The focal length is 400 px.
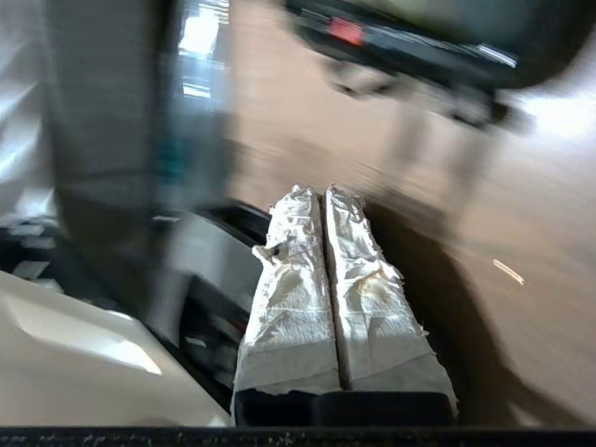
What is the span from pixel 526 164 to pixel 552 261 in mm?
123

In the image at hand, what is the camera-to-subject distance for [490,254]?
21.29 inches

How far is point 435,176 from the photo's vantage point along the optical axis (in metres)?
0.565

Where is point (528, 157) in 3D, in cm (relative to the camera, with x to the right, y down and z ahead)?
(27.4, -7.9, 48.6)

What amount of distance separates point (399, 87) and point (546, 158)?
209mm

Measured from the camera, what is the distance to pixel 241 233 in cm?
49.2

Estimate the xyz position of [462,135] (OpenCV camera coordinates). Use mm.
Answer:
(213, -114, 529)

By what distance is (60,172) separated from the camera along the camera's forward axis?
70.3 cm

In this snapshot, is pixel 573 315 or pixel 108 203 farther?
pixel 108 203

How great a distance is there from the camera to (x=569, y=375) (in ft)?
1.691

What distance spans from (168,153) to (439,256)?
584mm

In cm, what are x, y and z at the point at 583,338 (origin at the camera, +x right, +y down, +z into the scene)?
(34.5, 14.0, 49.3)

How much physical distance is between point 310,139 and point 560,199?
1.233ft

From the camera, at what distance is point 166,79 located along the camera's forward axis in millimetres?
798

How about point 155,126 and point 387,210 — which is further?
point 155,126

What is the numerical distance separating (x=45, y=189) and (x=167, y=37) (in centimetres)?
36.5

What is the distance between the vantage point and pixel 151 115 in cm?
79.7

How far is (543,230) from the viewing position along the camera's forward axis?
1.619 ft

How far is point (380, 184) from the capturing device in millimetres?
624

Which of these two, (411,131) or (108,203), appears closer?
(411,131)

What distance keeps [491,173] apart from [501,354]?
257 mm
